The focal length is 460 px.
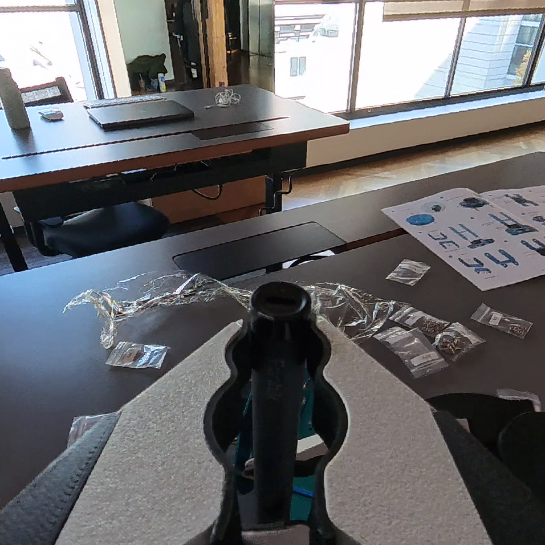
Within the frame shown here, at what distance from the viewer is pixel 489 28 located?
498.9 cm

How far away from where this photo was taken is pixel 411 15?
4394mm

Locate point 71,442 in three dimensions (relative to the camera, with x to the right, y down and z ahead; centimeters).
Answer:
(-17.9, 15.7, 39.2)

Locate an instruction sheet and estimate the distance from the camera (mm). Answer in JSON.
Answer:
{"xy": [535, 232], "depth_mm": 736}

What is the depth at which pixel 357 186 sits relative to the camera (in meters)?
3.946

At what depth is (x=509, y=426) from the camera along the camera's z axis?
190mm

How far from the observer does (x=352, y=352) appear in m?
0.113

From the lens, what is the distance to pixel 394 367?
481 millimetres

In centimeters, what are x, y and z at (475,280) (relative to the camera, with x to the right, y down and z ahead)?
(28.3, 2.0, 63.9)

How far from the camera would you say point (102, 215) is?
2.355 metres

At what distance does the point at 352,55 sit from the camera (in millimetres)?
4359

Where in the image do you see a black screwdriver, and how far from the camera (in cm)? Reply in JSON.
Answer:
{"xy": [271, 410], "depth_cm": 14.0}
